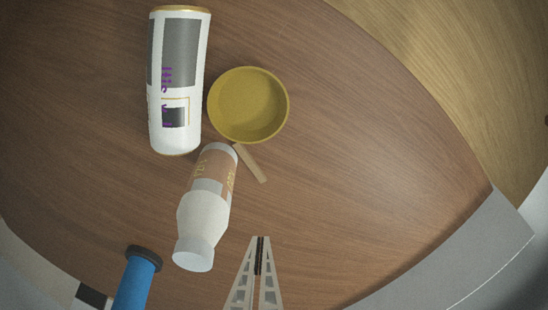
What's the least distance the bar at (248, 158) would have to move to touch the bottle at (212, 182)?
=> Approximately 0.4 centimeters.
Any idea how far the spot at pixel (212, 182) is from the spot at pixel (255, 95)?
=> Approximately 9.4 centimeters.
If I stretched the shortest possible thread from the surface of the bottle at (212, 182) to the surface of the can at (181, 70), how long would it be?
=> Approximately 1.3 centimeters.
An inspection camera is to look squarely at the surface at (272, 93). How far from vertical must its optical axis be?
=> Approximately 0 deg.
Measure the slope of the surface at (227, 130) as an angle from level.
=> Approximately 68 deg.
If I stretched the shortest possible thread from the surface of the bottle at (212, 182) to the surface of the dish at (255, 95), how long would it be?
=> Approximately 1.8 centimeters.
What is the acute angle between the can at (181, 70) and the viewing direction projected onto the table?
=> Approximately 15 deg.
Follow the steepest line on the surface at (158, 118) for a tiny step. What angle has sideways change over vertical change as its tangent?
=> Approximately 78 deg.
